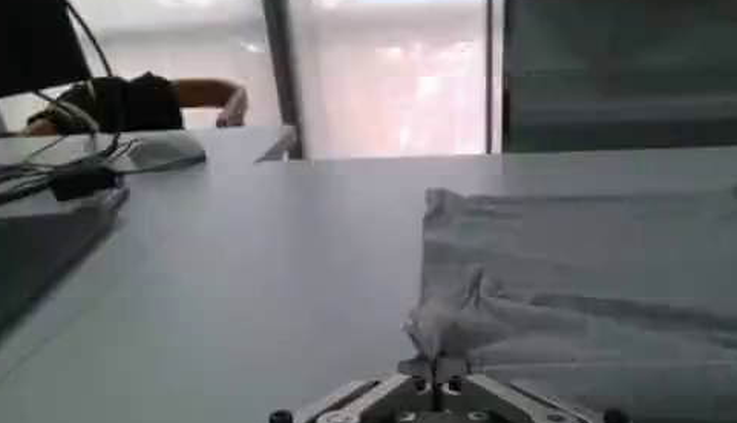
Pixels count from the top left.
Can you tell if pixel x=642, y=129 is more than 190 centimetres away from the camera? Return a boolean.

false

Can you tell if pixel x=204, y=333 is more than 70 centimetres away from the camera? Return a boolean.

false

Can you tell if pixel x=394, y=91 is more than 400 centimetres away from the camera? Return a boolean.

false

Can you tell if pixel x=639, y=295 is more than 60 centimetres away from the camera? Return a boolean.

false

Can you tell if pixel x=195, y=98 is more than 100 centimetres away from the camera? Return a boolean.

true

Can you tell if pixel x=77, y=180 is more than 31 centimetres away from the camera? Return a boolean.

true

